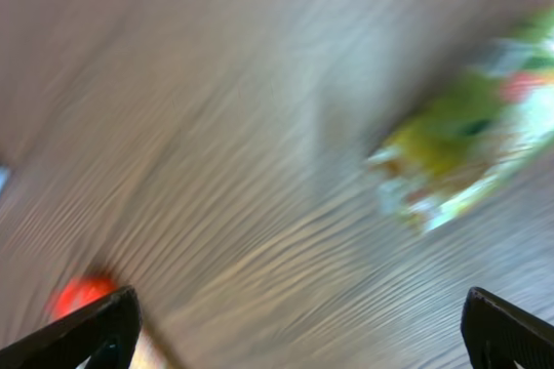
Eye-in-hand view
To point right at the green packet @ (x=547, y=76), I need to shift 14.4 centimetres right and 4.8 centimetres up.
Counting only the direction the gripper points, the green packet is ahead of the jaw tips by 13.0 centimetres.
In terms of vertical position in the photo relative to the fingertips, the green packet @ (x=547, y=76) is further up.
